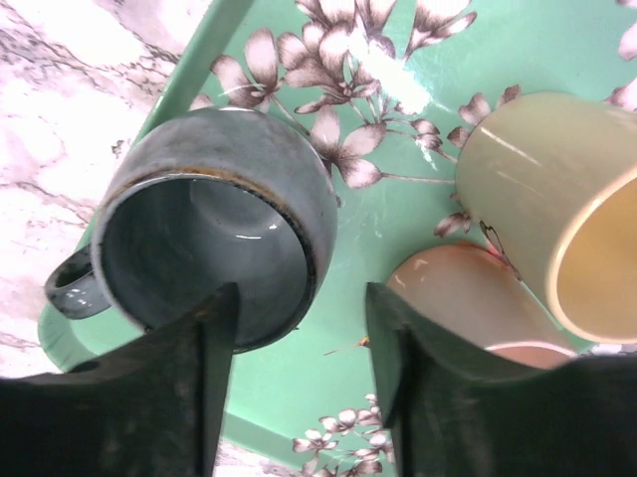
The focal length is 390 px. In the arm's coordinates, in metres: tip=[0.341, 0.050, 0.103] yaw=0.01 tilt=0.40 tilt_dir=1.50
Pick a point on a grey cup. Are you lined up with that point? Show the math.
Grey cup: pixel (222, 198)
Going straight down, the gripper lands at: (302, 288)
Error right in the image ≈ -0.043 m
Error up in the image ≈ 0.005 m
Image right, in the arm's axes = (cos(yaw), sin(yaw)) = (cos(0.01), sin(0.01)) = (1.000, 0.010)
Image up, in the arm's axes = (-sin(yaw), cos(yaw)) = (-0.010, 1.000)
Move = error right × image right + error up × image up = -0.043 × (1.000, 0.010) + 0.005 × (-0.010, 1.000) = (-0.043, 0.005) m
New position = tip + move = (0.341, 0.050) + (-0.043, 0.005) = (0.298, 0.055) m
Distance to move = √((-0.043)² + 0.005²) = 0.043 m
Lined up (within 0.02 m)? 0.043 ≥ 0.02, so no
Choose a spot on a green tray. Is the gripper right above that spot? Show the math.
Green tray: pixel (540, 45)
Going straight down, the gripper lands at: (302, 288)
Error right in the image ≈ 0.117 m
Error up in the image ≈ 0.082 m
Image right, in the arm's axes = (cos(yaw), sin(yaw)) = (cos(0.01), sin(0.01)) = (1.000, 0.010)
Image up, in the arm's axes = (-sin(yaw), cos(yaw)) = (-0.010, 1.000)
Move = error right × image right + error up × image up = 0.117 × (1.000, 0.010) + 0.082 × (-0.010, 1.000) = (0.116, 0.083) m
New position = tip + move = (0.341, 0.050) + (0.116, 0.083) = (0.457, 0.133) m
Distance to move = √(0.116² + 0.083²) = 0.143 m
Lined up (within 0.02 m)? 0.143 ≥ 0.02, so no
